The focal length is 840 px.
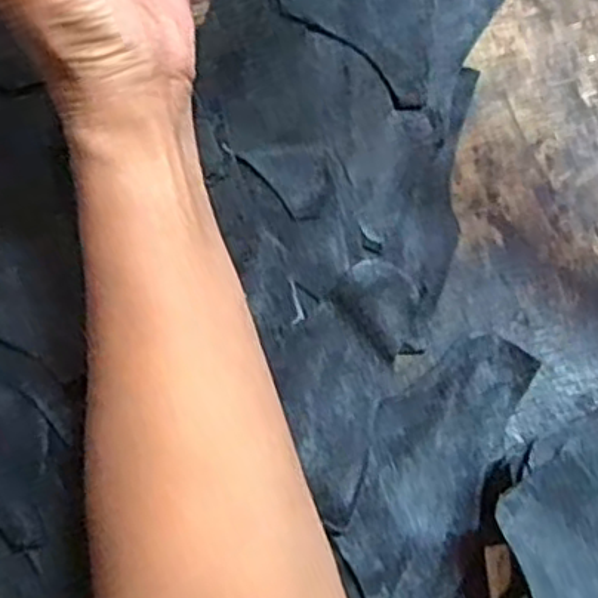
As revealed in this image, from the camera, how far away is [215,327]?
316mm

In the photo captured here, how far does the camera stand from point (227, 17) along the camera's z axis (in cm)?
44.1

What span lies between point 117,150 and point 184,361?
0.078 m

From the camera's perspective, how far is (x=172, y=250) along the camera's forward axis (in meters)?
0.313

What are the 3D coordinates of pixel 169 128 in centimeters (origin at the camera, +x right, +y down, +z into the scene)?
(-4.7, -6.3, 31.9)

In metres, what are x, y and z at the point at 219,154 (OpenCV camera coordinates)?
(-0.037, -0.068, 0.410)

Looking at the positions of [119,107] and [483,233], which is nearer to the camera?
[119,107]

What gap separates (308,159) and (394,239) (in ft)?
0.186

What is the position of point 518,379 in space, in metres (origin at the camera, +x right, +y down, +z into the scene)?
(0.098, 0.036, 0.366)

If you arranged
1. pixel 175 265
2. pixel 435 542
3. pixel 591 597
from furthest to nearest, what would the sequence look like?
pixel 435 542 > pixel 175 265 > pixel 591 597

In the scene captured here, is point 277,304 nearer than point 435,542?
No

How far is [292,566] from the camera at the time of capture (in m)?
0.302

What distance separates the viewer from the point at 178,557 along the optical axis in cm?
28.6

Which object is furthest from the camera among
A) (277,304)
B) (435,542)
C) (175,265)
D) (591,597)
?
(277,304)

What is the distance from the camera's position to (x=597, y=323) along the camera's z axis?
37.5 cm

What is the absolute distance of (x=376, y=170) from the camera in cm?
40.2

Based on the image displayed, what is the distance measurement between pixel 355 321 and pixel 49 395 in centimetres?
13.9

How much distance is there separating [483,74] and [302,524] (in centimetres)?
23.9

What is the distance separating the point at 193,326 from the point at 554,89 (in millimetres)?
225

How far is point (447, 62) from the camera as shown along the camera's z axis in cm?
41.8

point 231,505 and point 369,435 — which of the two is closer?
point 231,505

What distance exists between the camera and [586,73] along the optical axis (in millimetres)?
414

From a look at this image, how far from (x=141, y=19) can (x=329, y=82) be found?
0.423 feet
